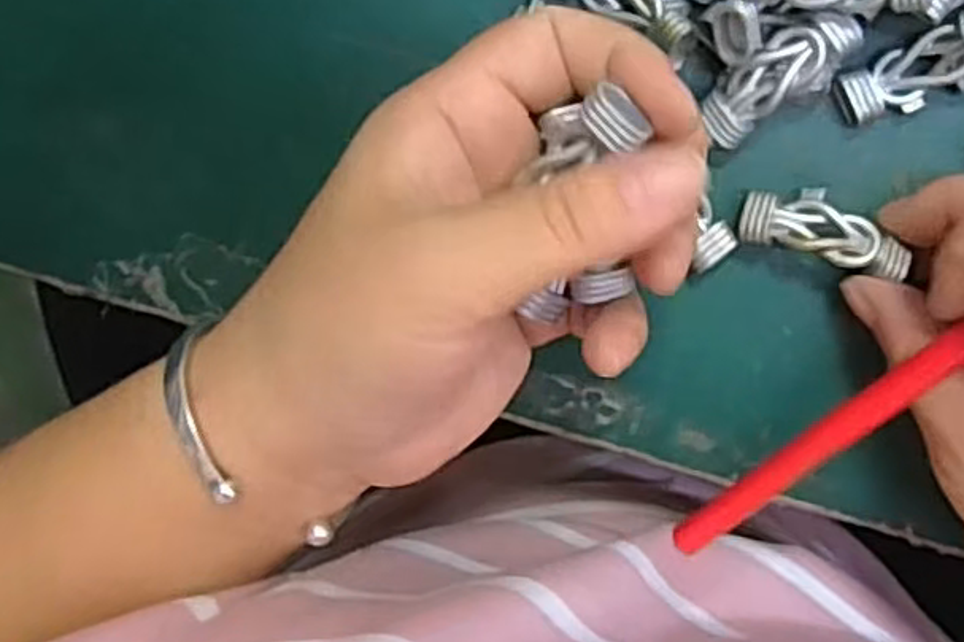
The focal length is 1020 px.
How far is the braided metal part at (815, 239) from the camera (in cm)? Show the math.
Endpoints: (740, 206), (912, 254)
Physical size: about 4.8 cm
Size in the image = sqrt((912 - 740)^2 + (254 - 206)^2) = 179 px
Depth = focal length * physical size / size in the image = 1020 * 4.8 / 179 = 27.4 cm
